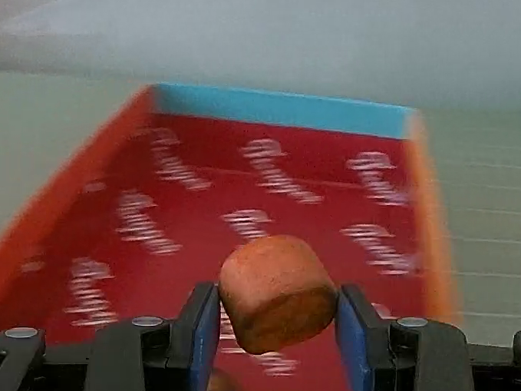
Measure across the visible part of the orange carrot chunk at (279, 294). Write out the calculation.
Actual size ≈ 2.9 cm
Edge pixels: (257, 237), (299, 343)
Size in the image = √((299 - 257)² + (343 - 237)²) = 114 px
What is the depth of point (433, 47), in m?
0.518
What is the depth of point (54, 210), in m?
0.248
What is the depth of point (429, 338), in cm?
9.5
